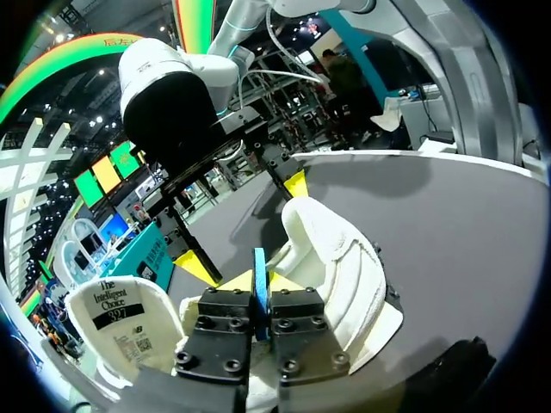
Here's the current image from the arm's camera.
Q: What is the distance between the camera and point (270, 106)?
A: 2161 mm
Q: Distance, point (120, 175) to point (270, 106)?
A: 5514 mm
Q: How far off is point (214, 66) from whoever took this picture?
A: 216 mm
